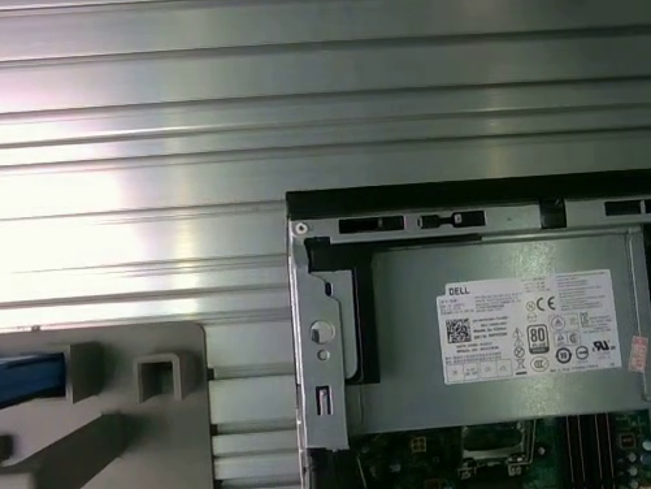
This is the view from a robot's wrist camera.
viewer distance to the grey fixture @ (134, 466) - 345 mm.
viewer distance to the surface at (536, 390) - 219 mm.
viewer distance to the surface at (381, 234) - 212 mm.
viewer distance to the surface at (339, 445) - 198 mm.
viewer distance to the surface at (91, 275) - 364 mm.
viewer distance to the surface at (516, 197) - 217 mm.
